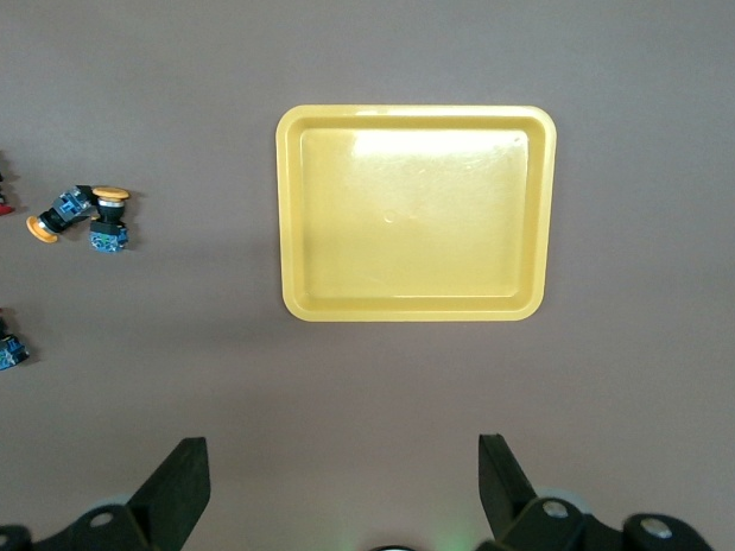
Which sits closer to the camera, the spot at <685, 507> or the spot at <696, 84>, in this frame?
spot at <696, 84>
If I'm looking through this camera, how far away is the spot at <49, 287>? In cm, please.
62
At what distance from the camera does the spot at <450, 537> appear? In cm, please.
69
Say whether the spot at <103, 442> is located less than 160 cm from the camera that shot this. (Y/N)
Y
